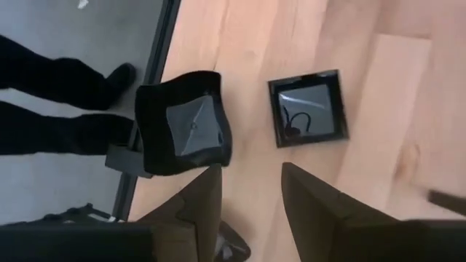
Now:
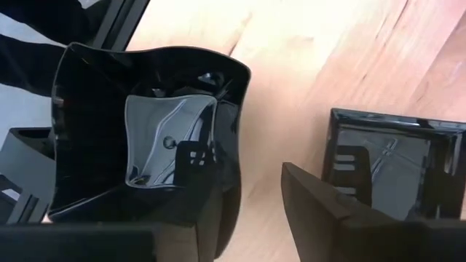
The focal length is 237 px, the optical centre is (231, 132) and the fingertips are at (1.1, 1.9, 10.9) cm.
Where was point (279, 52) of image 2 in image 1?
[238, 62]
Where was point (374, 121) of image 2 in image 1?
[293, 82]
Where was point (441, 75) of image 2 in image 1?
[325, 48]
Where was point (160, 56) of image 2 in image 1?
[179, 81]
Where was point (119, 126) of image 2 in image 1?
[167, 124]
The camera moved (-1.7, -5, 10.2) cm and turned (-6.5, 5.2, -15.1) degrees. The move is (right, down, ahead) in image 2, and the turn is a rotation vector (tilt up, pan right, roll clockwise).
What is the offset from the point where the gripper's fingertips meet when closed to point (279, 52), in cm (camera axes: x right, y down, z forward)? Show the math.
In image 1: (238, 62)
Lens distortion: small
Without the rotation = (238, 62) rotated by (6.5, -5.2, 15.1) degrees = (239, 34)
Parallax in x = 239 - 279 = -40 px
Pixels from centre = 239 - 231 = 8 px
Depth = (focal length * move right - pixels from centre * move ahead) / parallax = (237 * (-1.7) - 8 * 10.2) / (-40) = (-402.9 - 81.6) / (-40) = -484.5 / (-40) = 12.1 cm
Right of the camera = (x - centre x) * depth / focal length = (279 - 231) * 12.1 / 237 = 2.5 cm
Down from the camera = (y - centre y) * depth / focal length = (52 - 132) * 12.1 / 237 = -4.1 cm
From the fingertips = (right, down, depth) - fingertips = (2.5, -4.1, 12.1) - (1.1, 1.9, 10.9) = (1.4, -6.0, 1.2) cm
Between the fingers? no
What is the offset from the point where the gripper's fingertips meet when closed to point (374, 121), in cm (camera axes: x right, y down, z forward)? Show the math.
In image 1: (293, 82)
Lens distortion: small
Without the rotation = (293, 82) rotated by (6.5, -5.2, 15.1) degrees = (286, 70)
Parallax in x = 286 - 374 = -88 px
Pixels from centre = 286 - 231 = 55 px
Depth = (focal length * move right - pixels from centre * move ahead) / parallax = (237 * (-1.7) - 55 * 10.2) / (-88) = (-402.9 - 561) / (-88) = -963.9 / (-88) = 11.0 cm
Right of the camera = (x - centre x) * depth / focal length = (374 - 231) * 11.0 / 237 = 6.6 cm
Down from the camera = (y - centre y) * depth / focal length = (121 - 132) * 11.0 / 237 = -0.5 cm
From the fingertips = (right, down, depth) - fingertips = (6.6, -0.5, 11.0) - (1.1, 1.9, 10.9) = (5.5, -2.4, 0.1) cm
Between the fingers? no
